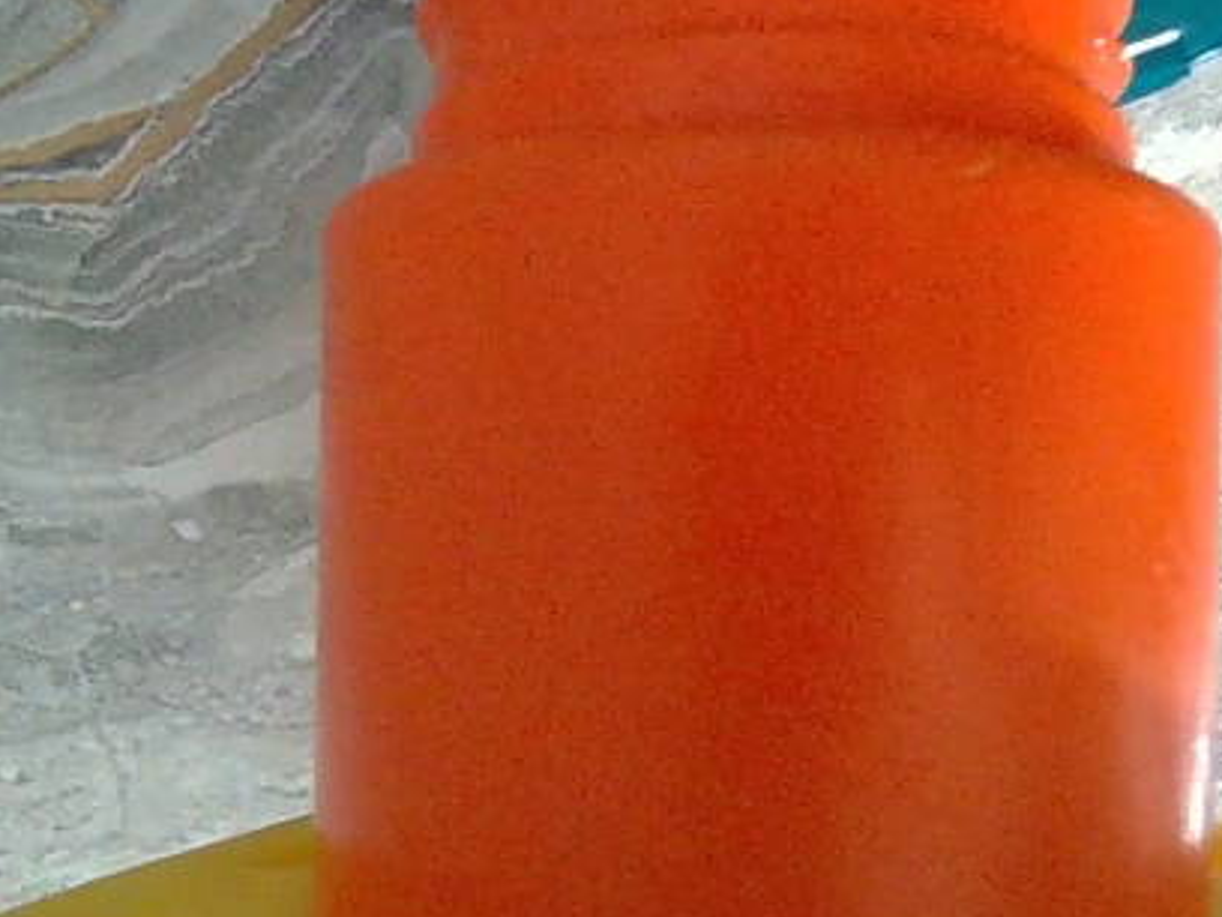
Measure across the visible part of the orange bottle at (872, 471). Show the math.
Physical span ≈ 4.8 cm
Edges: (324, 471), (1217, 471)
Apparent span = 1217 − 324 = 893 px
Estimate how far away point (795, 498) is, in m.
0.053
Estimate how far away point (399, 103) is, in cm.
11.0
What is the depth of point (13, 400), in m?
0.114
